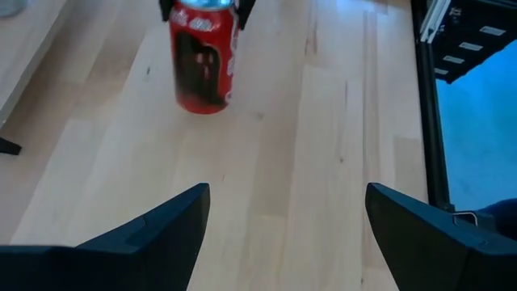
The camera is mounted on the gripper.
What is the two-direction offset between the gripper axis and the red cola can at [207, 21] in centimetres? Shift it 5.6 centimetres left and 8.1 centimetres up.
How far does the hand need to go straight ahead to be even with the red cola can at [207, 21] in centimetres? 14.6 centimetres forward.
